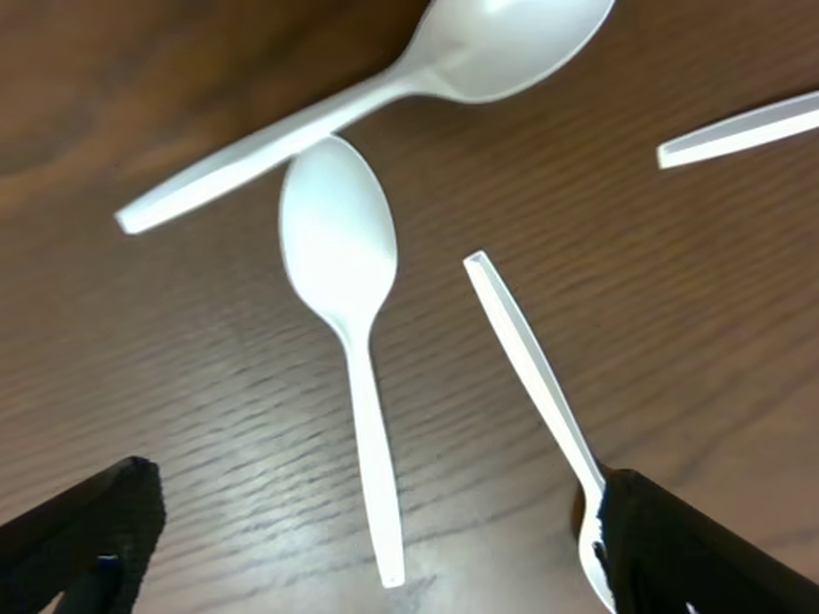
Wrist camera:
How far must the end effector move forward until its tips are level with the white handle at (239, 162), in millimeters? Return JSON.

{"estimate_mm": 109}

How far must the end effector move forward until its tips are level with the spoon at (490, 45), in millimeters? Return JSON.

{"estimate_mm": 114}

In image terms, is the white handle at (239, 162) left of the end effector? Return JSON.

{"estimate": true}

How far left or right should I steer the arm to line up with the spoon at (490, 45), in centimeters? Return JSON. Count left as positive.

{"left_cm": -3.4}

